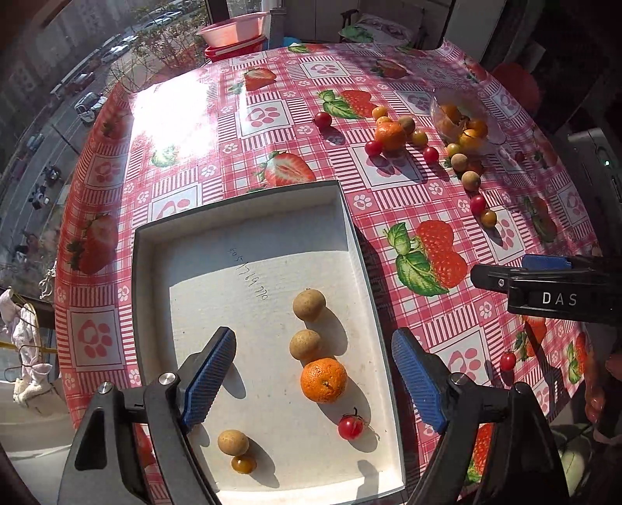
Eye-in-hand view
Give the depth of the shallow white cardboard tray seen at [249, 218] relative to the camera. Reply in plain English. The shallow white cardboard tray seen at [249, 218] is at a depth of 22.4 cm.
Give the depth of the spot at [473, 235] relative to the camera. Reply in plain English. The spot at [473, 235] is at a depth of 22.9 cm.
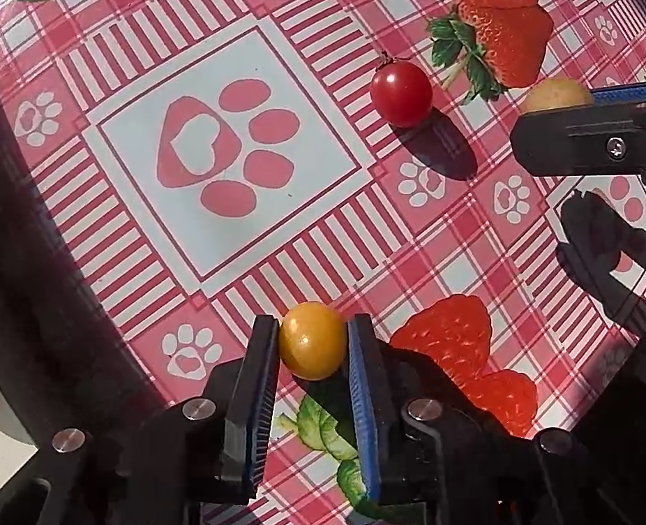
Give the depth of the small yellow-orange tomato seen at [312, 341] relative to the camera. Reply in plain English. The small yellow-orange tomato seen at [312, 341] is at a depth of 11.1 cm.
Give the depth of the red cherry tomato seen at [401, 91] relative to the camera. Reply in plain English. The red cherry tomato seen at [401, 91] is at a depth of 12.4 cm.
